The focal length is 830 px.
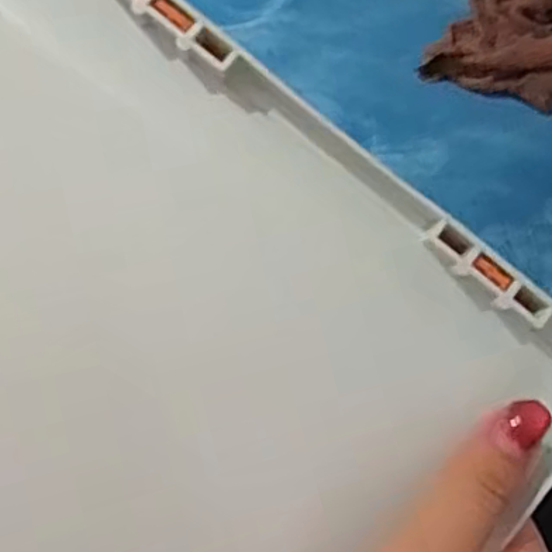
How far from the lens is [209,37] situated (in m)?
0.22

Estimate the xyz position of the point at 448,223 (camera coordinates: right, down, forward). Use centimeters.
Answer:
(4.6, -1.4, 21.9)

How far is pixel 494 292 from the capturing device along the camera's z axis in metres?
0.22

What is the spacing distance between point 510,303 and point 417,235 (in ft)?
0.10

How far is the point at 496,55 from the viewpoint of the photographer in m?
0.71

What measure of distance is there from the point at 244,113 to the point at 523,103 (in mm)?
534

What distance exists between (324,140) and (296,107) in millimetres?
12

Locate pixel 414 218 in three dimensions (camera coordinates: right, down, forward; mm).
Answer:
(38, -16, 225)

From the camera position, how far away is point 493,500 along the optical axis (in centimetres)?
20.7

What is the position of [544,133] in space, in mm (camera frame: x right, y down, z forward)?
(229, -122, 687)

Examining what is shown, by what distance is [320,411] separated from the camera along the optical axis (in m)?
0.24

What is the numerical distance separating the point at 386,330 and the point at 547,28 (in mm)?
560

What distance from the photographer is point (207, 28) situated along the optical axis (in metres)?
0.22

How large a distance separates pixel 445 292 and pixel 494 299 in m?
0.01

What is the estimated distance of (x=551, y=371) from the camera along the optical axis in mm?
230

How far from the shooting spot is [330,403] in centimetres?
24.3

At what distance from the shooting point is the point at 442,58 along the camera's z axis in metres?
0.72
